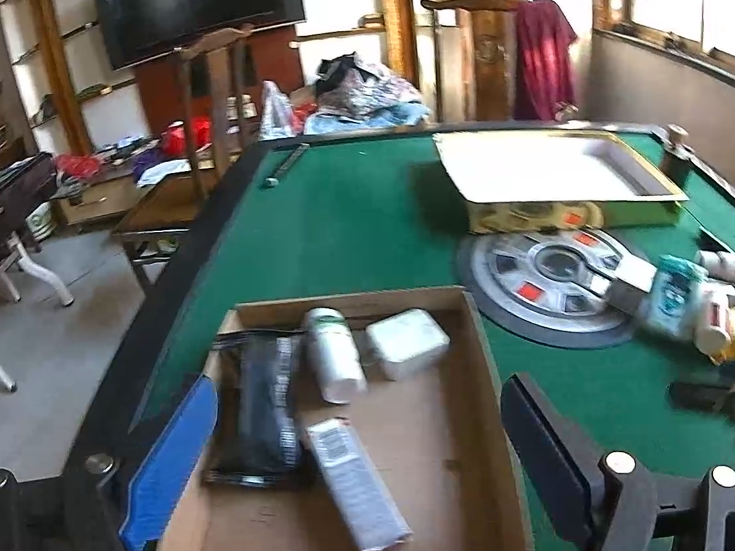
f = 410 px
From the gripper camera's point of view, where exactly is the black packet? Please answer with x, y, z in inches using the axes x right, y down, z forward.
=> (-2.5, 3.6, 10.0)
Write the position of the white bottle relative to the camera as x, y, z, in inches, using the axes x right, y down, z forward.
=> (-0.7, 2.6, 11.4)
